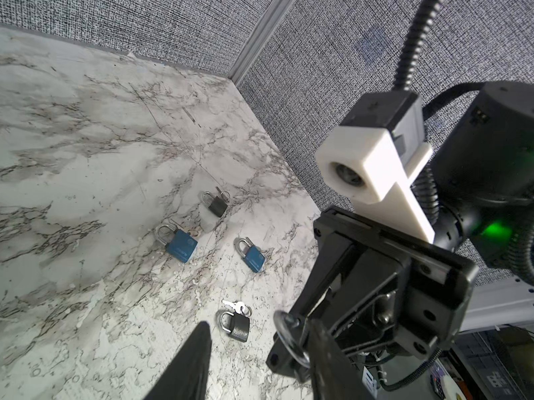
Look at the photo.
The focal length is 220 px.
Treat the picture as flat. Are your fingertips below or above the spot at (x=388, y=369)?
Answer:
above
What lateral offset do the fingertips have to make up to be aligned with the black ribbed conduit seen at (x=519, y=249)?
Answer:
right: 21 centimeters
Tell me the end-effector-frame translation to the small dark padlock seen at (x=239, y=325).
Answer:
left: 3 centimeters / down: 21 centimeters / forward: 16 centimeters
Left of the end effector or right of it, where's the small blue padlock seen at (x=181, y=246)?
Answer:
left
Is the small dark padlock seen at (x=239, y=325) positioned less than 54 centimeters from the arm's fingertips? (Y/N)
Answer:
Y
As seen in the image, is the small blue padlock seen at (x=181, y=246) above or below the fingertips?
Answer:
above
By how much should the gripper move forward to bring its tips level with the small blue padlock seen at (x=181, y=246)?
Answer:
21 centimeters
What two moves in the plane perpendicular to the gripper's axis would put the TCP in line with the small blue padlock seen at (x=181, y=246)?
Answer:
left: 11 centimeters / down: 11 centimeters
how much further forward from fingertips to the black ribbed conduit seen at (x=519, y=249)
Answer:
8 centimeters
